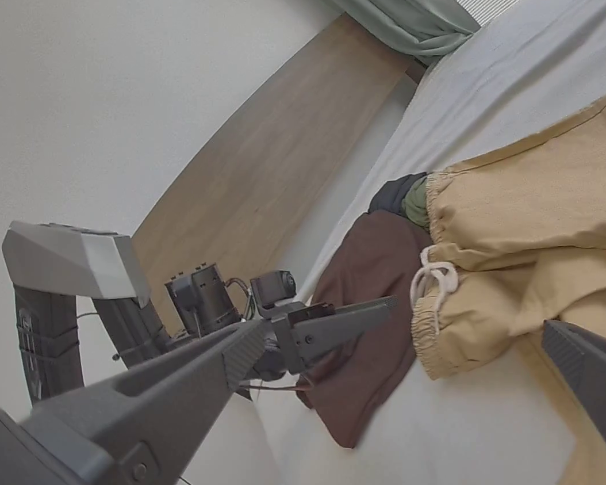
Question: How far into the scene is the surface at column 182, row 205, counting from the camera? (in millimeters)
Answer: 911 mm

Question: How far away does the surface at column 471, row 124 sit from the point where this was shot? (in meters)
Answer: 0.467 m

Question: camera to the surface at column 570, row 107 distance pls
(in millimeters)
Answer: 252 mm

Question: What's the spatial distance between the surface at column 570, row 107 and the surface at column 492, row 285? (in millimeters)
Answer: 278 mm

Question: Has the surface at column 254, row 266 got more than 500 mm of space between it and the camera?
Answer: yes

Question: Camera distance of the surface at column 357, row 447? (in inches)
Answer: 13.5 in

